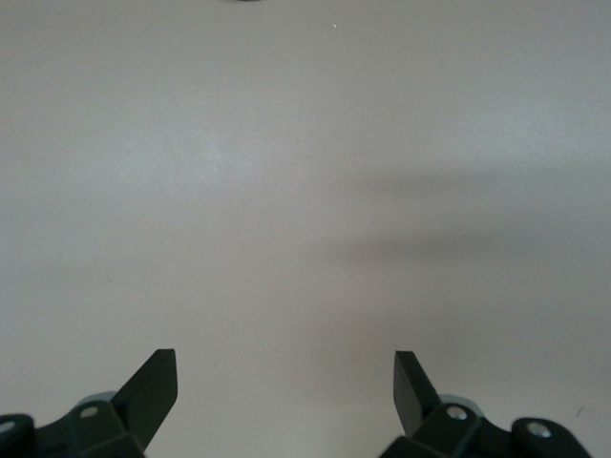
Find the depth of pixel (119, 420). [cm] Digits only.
9.9

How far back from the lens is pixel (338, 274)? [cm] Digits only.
54.8

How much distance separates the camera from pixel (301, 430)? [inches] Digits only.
23.4

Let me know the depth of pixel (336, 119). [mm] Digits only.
507

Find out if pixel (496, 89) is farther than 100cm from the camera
No.

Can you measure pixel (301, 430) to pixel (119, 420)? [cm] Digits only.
56.3

